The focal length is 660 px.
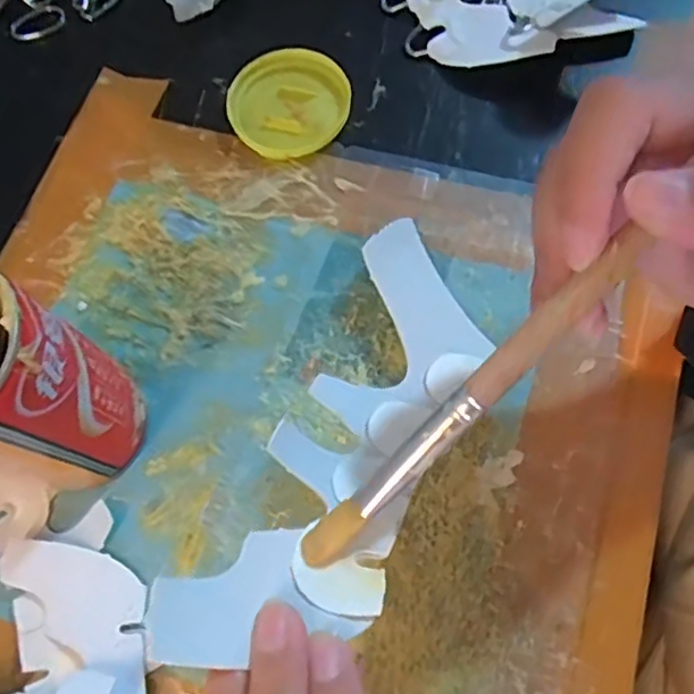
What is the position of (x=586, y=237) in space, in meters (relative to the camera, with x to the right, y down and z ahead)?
(0.062, -0.028, 0.171)

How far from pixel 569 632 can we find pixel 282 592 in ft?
0.49

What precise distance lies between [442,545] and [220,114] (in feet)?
0.83

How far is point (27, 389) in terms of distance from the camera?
219 mm

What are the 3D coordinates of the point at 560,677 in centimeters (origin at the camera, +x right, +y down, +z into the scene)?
(8.8, 13.6, 27.0)

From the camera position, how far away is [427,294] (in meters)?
0.31

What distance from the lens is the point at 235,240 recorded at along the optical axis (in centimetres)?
34.2

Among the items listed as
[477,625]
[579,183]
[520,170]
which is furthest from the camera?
[520,170]

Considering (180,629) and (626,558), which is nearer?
(180,629)

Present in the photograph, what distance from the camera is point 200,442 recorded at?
31.2cm

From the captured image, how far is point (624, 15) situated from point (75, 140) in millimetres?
310

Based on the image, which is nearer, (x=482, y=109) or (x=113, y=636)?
(x=113, y=636)

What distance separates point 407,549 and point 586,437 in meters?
0.10

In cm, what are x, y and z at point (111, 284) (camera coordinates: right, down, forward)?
(-12.1, -3.2, 34.1)

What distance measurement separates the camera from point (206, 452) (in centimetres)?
31.0

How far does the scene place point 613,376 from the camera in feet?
1.01

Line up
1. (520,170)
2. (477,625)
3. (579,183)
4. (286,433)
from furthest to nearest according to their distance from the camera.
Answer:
(520,170), (477,625), (286,433), (579,183)

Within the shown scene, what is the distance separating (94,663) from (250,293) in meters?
0.18

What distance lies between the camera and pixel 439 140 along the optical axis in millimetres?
353

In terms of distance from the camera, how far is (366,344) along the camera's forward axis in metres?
0.32

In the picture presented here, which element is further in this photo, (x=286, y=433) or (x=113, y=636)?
(x=113, y=636)

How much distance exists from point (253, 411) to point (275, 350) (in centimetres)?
3.2

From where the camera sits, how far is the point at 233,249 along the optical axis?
1.116 ft
